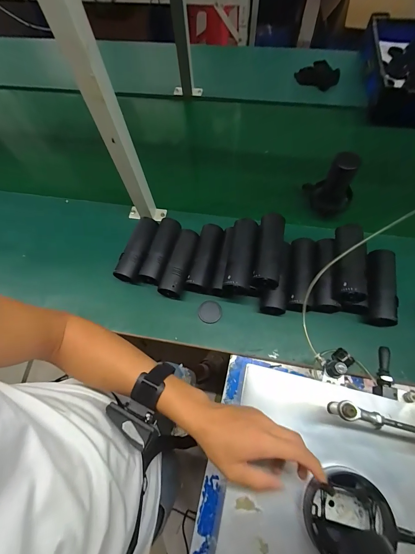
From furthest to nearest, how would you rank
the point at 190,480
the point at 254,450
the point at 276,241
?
1. the point at 190,480
2. the point at 276,241
3. the point at 254,450

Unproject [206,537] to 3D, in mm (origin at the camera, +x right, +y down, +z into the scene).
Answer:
(-2, 449, 443)

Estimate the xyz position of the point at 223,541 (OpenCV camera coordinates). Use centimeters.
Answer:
(2.0, 32.6, 31.7)

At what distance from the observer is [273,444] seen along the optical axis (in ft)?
0.928

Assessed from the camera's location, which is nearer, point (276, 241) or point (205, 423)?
point (205, 423)

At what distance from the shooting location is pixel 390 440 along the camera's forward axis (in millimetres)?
355

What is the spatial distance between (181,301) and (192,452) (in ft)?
1.885

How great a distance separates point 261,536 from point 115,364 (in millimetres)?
280

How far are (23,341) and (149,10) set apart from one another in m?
2.023

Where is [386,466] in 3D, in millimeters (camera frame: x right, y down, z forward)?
(238, 253, 344)

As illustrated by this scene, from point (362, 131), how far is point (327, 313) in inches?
29.92

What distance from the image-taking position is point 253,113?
3.378 feet

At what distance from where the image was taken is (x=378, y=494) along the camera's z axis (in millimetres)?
325

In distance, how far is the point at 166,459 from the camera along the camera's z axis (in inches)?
19.12

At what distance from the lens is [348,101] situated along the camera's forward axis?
3.170 feet

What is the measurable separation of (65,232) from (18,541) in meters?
0.665

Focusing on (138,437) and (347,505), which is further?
(347,505)

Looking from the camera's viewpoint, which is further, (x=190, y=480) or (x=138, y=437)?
(x=190, y=480)

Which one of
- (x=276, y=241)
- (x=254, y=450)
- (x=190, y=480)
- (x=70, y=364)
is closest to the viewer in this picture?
(x=254, y=450)

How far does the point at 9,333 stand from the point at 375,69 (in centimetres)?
124.3

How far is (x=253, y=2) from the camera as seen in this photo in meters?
1.414

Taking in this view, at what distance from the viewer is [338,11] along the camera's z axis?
173.2 centimetres

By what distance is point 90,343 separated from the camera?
1.060ft
